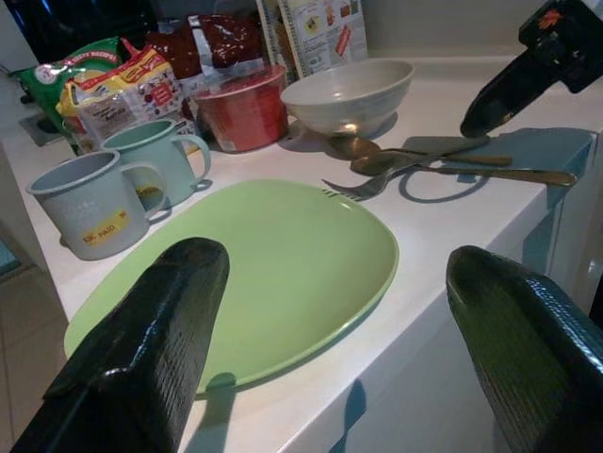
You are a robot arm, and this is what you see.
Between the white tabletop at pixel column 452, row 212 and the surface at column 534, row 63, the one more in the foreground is the surface at column 534, row 63.
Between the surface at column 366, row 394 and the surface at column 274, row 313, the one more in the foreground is the surface at column 366, row 394.
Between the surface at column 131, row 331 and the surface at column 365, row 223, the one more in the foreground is the surface at column 131, row 331.
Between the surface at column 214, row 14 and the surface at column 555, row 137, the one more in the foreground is the surface at column 555, row 137.
